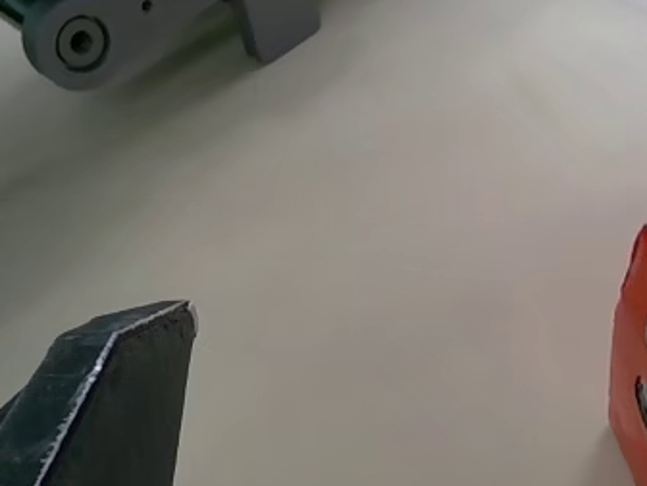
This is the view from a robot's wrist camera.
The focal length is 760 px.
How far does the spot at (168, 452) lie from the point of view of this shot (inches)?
About 3.5 inches from the camera.
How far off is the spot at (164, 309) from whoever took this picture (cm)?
Roughly 9.4 centimetres from the viewpoint.
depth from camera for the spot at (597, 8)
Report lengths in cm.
Around 34.2 centimetres.
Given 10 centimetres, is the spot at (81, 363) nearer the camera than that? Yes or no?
yes
